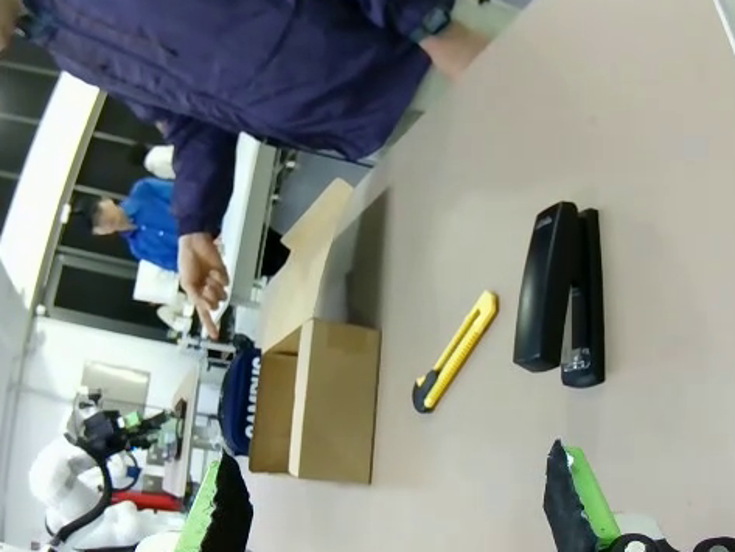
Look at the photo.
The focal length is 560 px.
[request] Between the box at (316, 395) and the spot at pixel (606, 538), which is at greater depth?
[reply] box at (316, 395)
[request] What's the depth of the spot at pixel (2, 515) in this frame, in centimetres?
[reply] 465.1
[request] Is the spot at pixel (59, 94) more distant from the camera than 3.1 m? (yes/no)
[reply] yes
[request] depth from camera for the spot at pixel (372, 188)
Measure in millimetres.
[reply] 790
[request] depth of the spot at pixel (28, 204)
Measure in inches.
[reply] 222.5
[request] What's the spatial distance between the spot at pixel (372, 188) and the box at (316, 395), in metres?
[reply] 0.318
